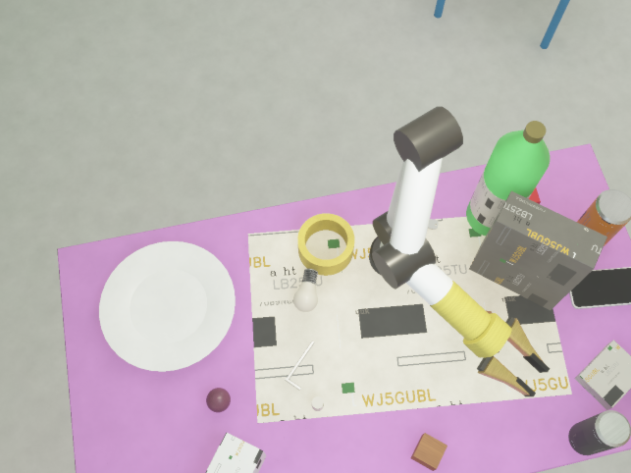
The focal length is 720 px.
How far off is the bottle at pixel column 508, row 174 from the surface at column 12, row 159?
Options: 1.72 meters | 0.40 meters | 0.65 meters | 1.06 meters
1.72 meters
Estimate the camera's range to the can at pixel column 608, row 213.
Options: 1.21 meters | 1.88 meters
1.21 meters
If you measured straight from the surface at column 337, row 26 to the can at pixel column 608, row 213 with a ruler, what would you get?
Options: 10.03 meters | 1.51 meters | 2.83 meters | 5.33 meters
1.51 meters
